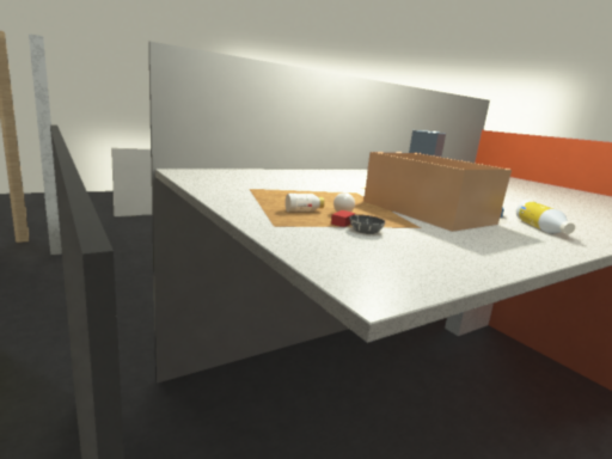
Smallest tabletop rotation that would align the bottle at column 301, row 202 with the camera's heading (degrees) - 67 deg
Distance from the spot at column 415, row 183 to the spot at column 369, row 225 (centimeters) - 26.5 centimeters
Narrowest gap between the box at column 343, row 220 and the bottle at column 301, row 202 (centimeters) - 6.7 centimeters
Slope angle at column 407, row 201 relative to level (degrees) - 90 deg
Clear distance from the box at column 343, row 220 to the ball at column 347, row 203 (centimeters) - 2.9 centimeters
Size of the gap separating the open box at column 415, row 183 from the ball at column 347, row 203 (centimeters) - 14.7 centimeters
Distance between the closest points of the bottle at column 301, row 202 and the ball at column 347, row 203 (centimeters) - 2.2 centimeters
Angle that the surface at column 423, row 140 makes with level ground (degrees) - 90 deg
